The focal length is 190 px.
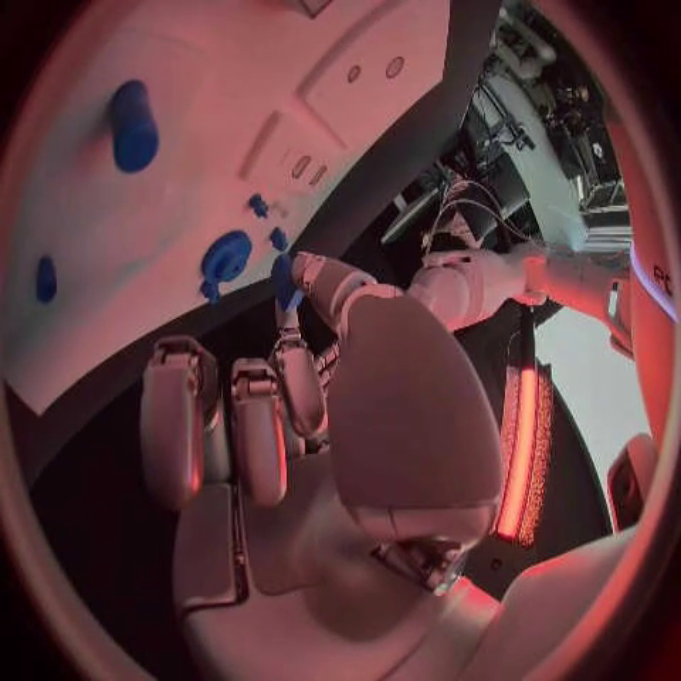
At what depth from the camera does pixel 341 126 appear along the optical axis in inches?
5.51

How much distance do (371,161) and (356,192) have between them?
74 millimetres

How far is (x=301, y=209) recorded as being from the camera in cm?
23.6

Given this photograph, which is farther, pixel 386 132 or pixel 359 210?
pixel 359 210

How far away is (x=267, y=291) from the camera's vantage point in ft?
1.327

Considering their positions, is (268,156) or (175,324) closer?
(268,156)

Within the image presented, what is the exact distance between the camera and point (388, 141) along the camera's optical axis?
8.44 inches

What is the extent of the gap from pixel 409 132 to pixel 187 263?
0.338 meters

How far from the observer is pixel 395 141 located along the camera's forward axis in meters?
0.225

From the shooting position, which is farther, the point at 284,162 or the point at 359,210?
the point at 359,210

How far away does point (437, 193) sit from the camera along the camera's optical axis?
1.158 meters

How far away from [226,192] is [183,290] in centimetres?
10.5

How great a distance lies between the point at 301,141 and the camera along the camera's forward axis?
126mm

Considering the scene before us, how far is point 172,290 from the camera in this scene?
0.153m

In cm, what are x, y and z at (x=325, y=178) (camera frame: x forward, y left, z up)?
(20.1, 1.2, 15.8)

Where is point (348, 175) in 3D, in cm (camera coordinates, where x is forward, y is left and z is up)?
(23.7, -1.8, 19.1)

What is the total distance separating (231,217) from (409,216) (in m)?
1.501
